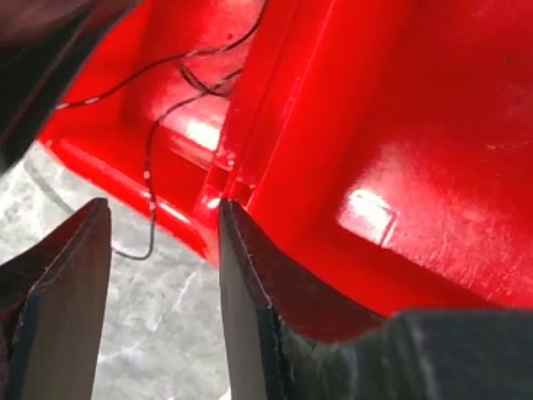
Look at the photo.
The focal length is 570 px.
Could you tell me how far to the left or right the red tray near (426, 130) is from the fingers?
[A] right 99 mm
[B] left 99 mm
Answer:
[A] right 99 mm
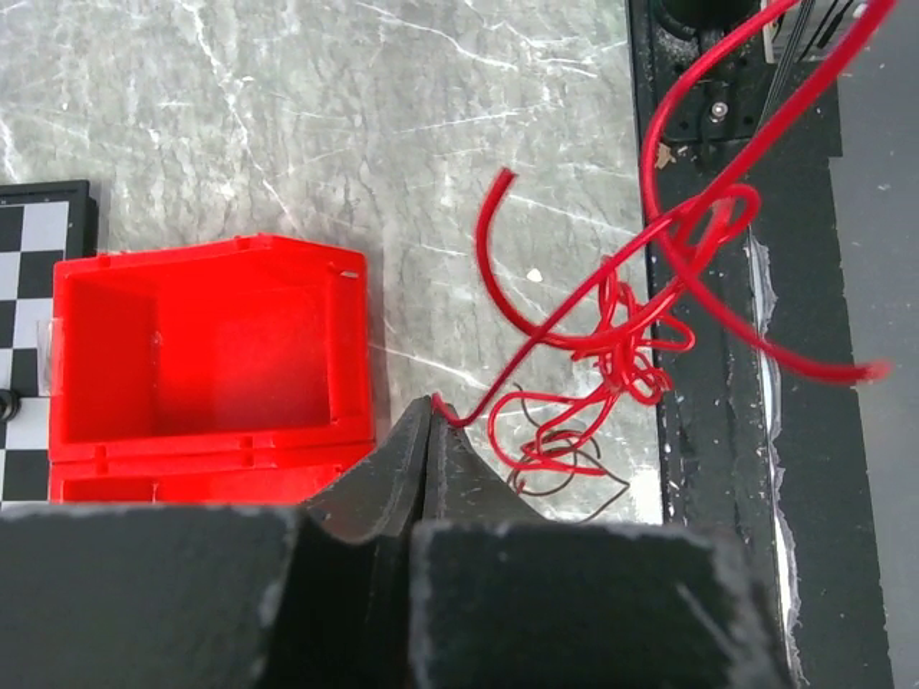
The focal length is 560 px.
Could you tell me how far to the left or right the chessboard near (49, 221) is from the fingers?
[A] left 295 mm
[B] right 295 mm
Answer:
[A] left 295 mm
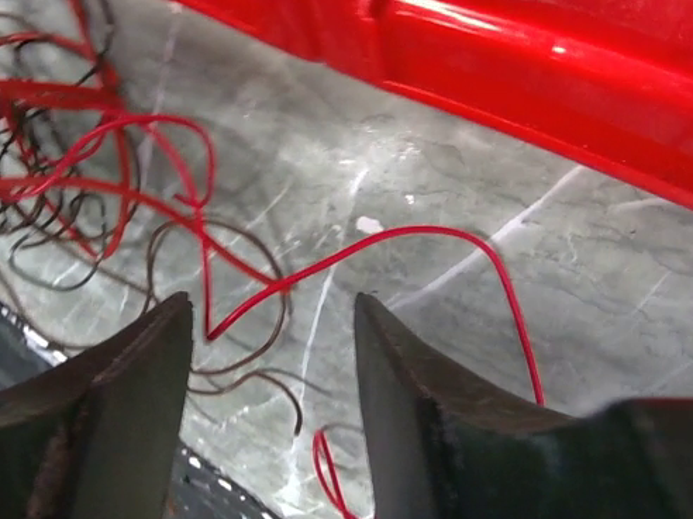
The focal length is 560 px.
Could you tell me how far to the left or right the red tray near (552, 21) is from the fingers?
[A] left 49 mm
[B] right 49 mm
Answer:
[B] right 49 mm
